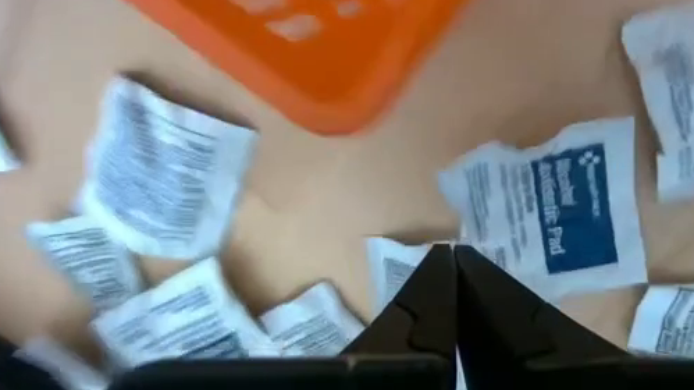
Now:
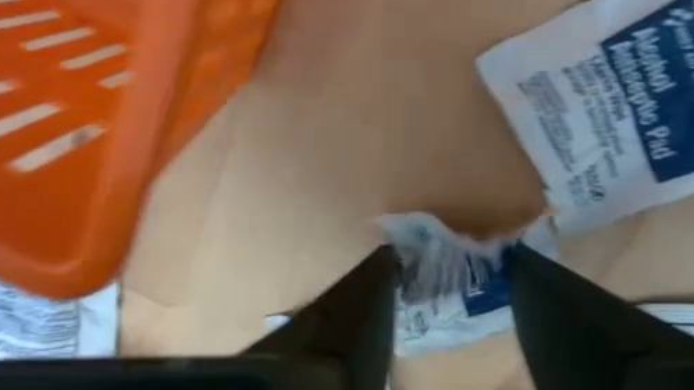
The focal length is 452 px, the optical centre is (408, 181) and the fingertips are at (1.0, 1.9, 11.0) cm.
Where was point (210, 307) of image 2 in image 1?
[314, 218]
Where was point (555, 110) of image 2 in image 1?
[685, 82]
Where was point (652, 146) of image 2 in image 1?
out of view
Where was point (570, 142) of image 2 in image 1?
[691, 114]
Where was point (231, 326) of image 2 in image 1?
[326, 244]
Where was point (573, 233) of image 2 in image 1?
[673, 200]
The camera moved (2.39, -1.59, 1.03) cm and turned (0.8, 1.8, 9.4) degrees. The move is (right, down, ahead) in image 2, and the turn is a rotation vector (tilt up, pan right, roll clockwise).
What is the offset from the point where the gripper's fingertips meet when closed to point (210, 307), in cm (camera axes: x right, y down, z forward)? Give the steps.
Same point in image 1: (314, 218)
Lens distortion: small
With the camera's turn undone = (314, 218) rotated by (-0.8, -1.8, -9.4) degrees = (307, 241)
Parallax in x = 307 − 210 = 97 px
Pixels from centre = 307 − 408 = -101 px
Depth = (focal length × move right − pixels from centre × move ahead) ÷ parallax = (452 × 2.39 − (-101) × 1.03) ÷ 97 = (1080.28 − (-104.03)) ÷ 97 = 1184.31 ÷ 97 = 12.2 cm
Right of the camera = (x − centre x) × depth ÷ focal length = (210 − 408) × 12.2 ÷ 452 = -5.3 cm
Down from the camera = (y − centre y) × depth ÷ focal length = (307 − 181) × 12.2 ÷ 452 = 3.4 cm
Offset = (right, down, depth) − fingertips = (-5.3, 3.4, 12.2) − (1.0, 1.9, 11.0) = (-6.3, 1.5, 1.2) cm
Between the fingers? no
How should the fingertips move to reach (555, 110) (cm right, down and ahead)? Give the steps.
Same point in image 1: (685, 82)
Lens distortion: small
With the camera's turn undone = (685, 82) rotated by (-0.8, -1.8, -9.4) degrees = (646, 48)
Parallax in x = 646 − 555 = 91 px
Pixels from centre = 646 − 408 = 238 px
Depth = (focal length × move right − pixels from centre × move ahead) ÷ parallax = (452 × 2.39 − 238 × 1.03) ÷ 91 = (1080.28 − 245.14) ÷ 91 = 835.14 ÷ 91 = 9.2 cm
Right of the camera = (x − centre x) × depth ÷ focal length = (555 − 408) × 9.2 ÷ 452 = 3.0 cm
Down from the camera = (y − centre y) × depth ÷ focal length = (110 − 181) × 9.2 ÷ 452 = -1.4 cm
Offset = (right, down, depth) − fingertips = (3.0, -1.4, 9.2) − (1.0, 1.9, 11.0) = (2.0, -3.3, -1.8) cm
Between the fingers? no
